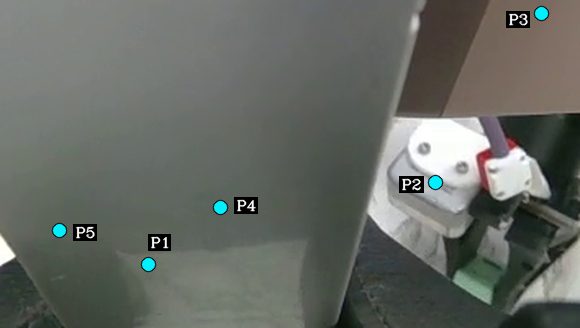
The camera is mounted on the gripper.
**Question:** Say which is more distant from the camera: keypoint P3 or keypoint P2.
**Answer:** Keypoint P2 is more distant.

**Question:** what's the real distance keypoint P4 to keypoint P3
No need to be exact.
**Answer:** About 4 cm.

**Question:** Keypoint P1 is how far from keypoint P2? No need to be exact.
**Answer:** approx 26 cm

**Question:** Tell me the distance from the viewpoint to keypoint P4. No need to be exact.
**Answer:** I'd estimate 7 cm.

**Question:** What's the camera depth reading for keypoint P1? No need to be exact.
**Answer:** I'd say 8 cm.

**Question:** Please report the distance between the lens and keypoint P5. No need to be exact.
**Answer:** The depth is 7 cm.

